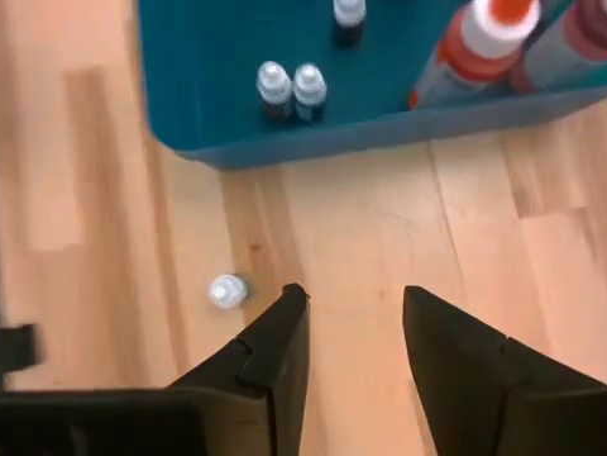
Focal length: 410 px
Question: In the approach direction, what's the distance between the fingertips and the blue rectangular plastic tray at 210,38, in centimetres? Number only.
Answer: 19.1

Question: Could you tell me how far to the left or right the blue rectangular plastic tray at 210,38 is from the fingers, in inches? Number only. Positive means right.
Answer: -3.1

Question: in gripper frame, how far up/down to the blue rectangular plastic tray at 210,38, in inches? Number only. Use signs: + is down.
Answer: -3.1

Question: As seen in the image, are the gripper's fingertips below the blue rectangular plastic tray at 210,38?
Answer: yes

